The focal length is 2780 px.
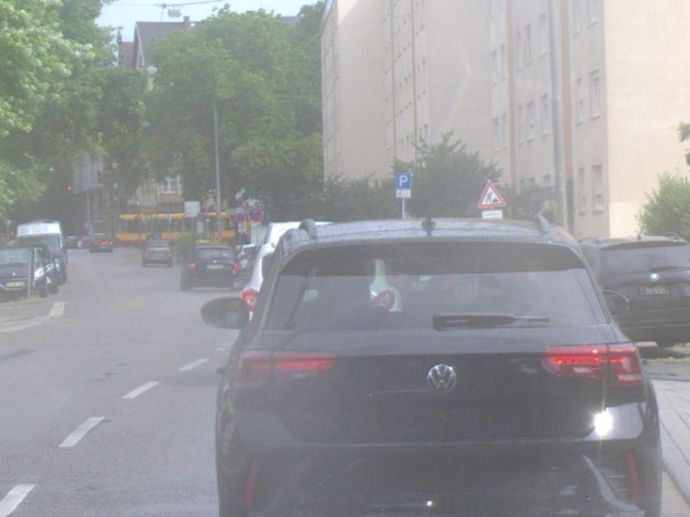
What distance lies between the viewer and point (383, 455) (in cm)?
1038

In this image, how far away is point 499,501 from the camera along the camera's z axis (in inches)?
405

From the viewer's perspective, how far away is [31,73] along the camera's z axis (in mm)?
62565

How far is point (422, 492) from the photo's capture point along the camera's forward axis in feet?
33.8

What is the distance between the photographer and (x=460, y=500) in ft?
33.8

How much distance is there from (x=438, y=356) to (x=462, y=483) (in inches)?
18.9

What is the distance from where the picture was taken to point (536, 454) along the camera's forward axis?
10.4 meters

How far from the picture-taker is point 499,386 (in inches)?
411

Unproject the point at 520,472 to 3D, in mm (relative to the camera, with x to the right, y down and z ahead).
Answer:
(647, 790, 10309)

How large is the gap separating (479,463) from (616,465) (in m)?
0.51

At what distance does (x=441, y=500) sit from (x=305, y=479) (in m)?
0.52

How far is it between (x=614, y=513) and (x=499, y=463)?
0.47m

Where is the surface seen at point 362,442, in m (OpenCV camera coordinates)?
(0.06, 0.68, 10.40)

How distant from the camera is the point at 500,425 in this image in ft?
34.4

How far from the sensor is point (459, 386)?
10283 millimetres

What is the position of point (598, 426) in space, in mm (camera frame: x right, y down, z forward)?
(959, 632, 10534)
